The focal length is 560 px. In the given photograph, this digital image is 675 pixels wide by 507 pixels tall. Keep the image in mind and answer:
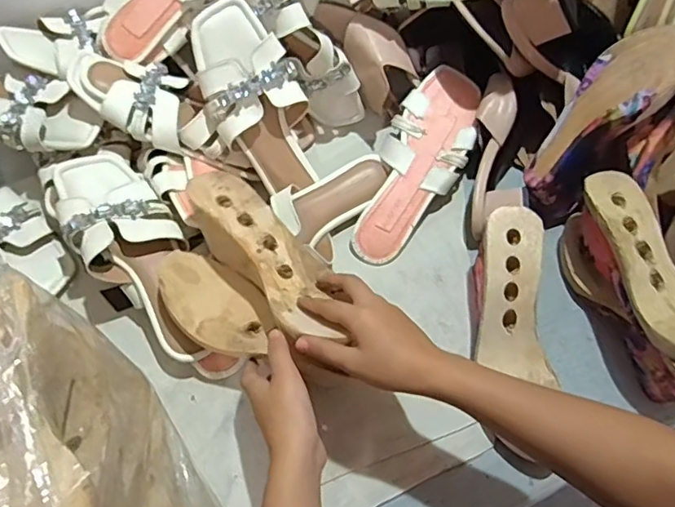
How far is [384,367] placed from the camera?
434 millimetres

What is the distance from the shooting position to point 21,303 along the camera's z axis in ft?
1.294

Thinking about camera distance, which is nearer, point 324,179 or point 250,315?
point 250,315

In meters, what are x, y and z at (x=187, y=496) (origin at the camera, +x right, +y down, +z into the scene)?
(-0.138, 0.224, 0.520)

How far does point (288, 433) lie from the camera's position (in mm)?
419

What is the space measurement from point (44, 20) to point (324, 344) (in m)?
0.496

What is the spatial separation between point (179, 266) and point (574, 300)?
428 mm

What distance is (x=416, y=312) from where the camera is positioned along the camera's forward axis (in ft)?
2.007

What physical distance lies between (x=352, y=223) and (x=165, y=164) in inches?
8.40

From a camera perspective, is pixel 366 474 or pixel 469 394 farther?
pixel 366 474

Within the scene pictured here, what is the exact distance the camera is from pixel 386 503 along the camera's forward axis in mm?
518

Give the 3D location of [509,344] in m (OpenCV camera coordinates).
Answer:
(0.177, 0.093, 0.558)

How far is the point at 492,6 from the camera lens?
1.995 ft

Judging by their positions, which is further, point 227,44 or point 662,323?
point 227,44

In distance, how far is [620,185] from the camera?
22.13 inches

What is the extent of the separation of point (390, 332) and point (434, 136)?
0.289 m

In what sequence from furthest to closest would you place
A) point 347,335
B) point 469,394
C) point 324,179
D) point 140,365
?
point 324,179 > point 140,365 > point 347,335 > point 469,394

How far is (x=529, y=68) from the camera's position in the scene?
0.614 metres

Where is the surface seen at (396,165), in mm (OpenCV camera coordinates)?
(69, -101, 641)

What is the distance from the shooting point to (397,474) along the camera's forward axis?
539 millimetres

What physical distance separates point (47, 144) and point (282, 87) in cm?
25.3

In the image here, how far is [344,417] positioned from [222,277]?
0.188 meters

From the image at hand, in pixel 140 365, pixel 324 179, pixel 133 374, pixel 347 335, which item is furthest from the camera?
pixel 324 179
